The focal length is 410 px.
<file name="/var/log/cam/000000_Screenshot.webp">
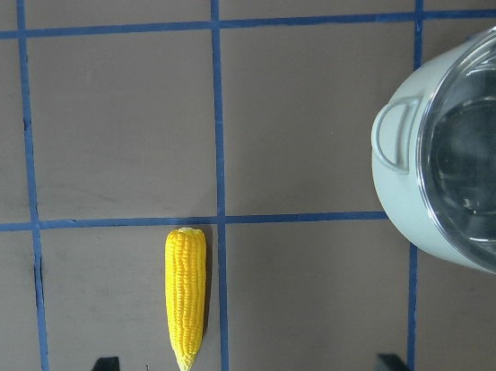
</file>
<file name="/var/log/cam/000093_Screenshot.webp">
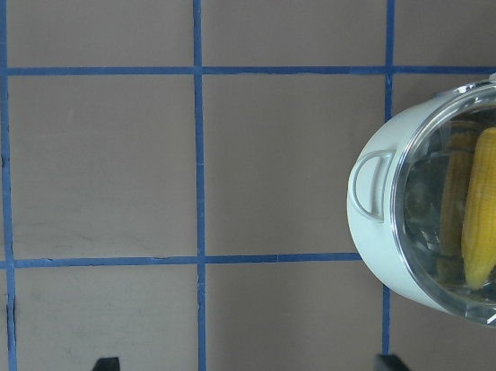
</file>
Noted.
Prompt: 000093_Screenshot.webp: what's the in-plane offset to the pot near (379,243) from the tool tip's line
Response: 16.3 cm right, then 0.0 cm up.

